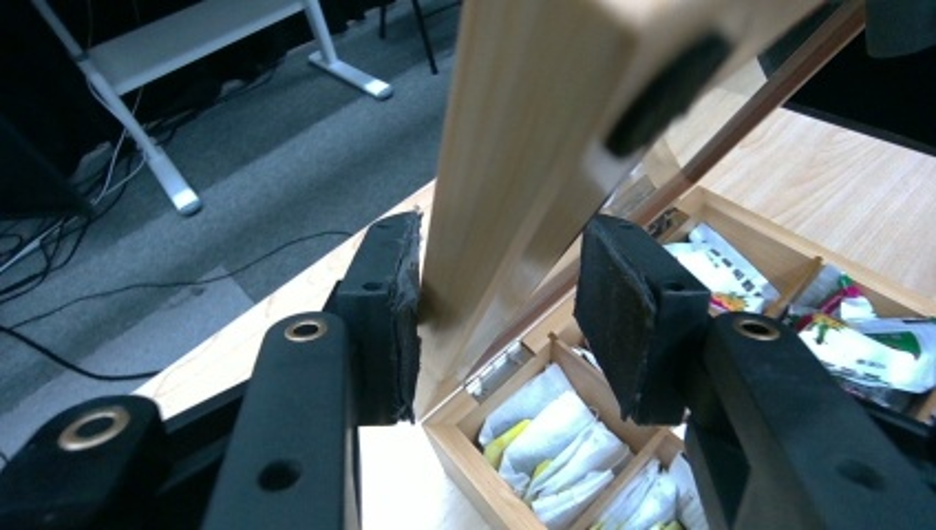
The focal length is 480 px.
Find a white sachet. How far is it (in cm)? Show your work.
Location: (566, 416)
Edges: (529, 427), (557, 455)
Size in the image = sqrt((557 - 529)^2 + (455 - 427)^2) = 40 px
Physical size: about 2.0 cm
Depth = focal length * physical size / size in the image = 480 * 2.0 / 40 = 24.0 cm
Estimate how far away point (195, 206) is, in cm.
149.0
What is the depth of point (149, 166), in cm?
167.7
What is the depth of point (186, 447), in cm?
6.5
